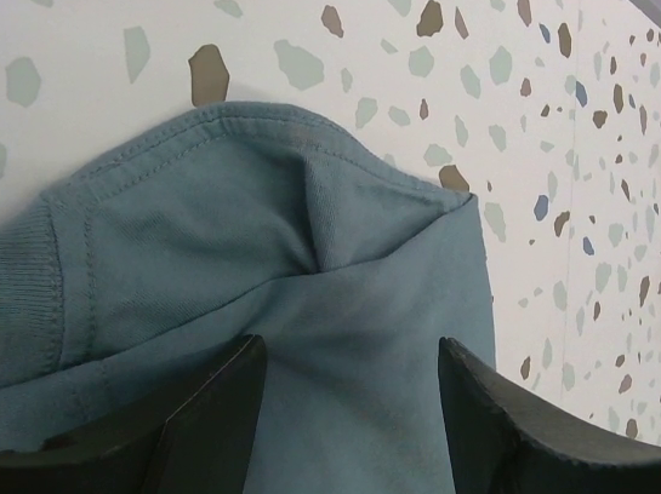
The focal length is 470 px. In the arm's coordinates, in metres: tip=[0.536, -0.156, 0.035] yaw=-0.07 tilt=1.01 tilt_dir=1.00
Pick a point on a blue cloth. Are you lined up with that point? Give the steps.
Blue cloth: pixel (295, 289)
Spot straight below the gripper: (324, 341)
Offset right in the picture ≈ -0.010 m
Offset up in the picture ≈ 0.018 m
Picture right, in the arm's axes = (cos(yaw), sin(yaw)) = (cos(-0.07), sin(-0.07)) = (0.998, -0.070)
Picture up, in the arm's axes = (-sin(yaw), cos(yaw)) = (0.070, 0.998)
Move = offset right × picture right + offset up × picture up = -0.010 × (0.998, -0.070) + 0.018 × (0.070, 0.998) = (-0.009, 0.019) m
Target = tip + move = (0.536, -0.156) + (-0.009, 0.019) = (0.527, -0.137) m
Distance to move = √((-0.009)² + 0.019²) = 0.021 m
Lined up (within 0.02 m)? 0.021 ≥ 0.02, so no
